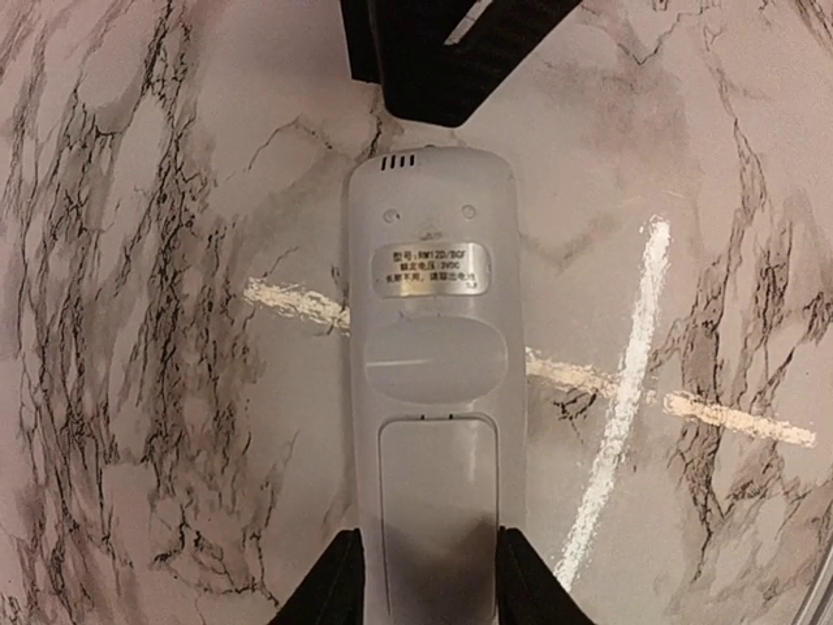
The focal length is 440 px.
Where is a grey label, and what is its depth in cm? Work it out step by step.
Location: (409, 270)
Edge pixels: (372, 269), (490, 269)
Span in pixels = 490 - 372 = 118 px
True span: about 2.7 cm
Depth = focal length * true span / span in pixels = 440 * 2.7 / 118 = 10.1 cm
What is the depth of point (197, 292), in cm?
12.8
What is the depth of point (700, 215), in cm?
11.7
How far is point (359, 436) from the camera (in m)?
0.108
